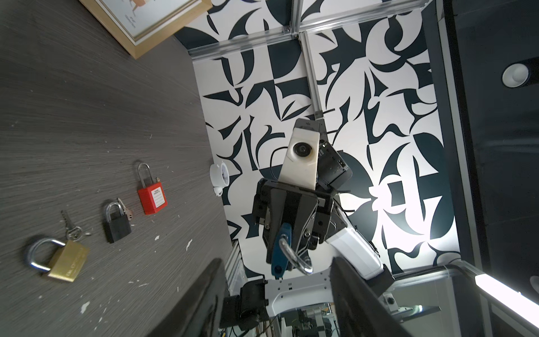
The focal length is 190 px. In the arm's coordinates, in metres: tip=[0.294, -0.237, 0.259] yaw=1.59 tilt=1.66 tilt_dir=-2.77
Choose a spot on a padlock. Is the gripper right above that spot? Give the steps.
Padlock: pixel (280, 248)
Spot straight below the gripper: left of the picture
Offset right in the picture: about 0.027 m
Offset up in the picture: about 0.068 m
Picture right, in the arm's axes = (cos(yaw), sin(yaw)) = (cos(1.59), sin(1.59)) = (-0.019, 1.000)
Picture up, in the arm's axes = (-sin(yaw), cos(yaw)) = (-1.000, -0.019)
Move = offset right * picture right + offset up * picture up = 0.027 * (-0.019, 1.000) + 0.068 * (-1.000, -0.019) = (-0.069, 0.026) m
Goal = tip + move = (0.294, -0.237) + (-0.069, 0.026) = (0.225, -0.211) m
Length of the move = sqrt((-0.069)^2 + 0.026^2) = 0.074 m
Lined up (within 0.02 m)? 0.074 >= 0.02, so no
